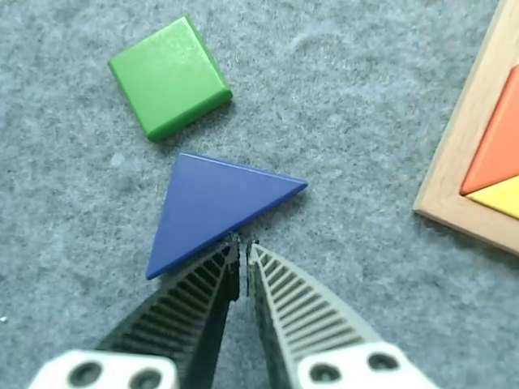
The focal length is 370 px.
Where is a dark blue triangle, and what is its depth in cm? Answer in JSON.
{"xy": [213, 208], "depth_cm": 12.7}
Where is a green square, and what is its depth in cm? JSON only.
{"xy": [170, 77], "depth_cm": 13.4}
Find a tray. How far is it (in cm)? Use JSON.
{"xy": [467, 165], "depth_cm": 12.2}
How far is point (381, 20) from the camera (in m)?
0.138
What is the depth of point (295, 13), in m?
0.141
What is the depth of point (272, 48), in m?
0.141
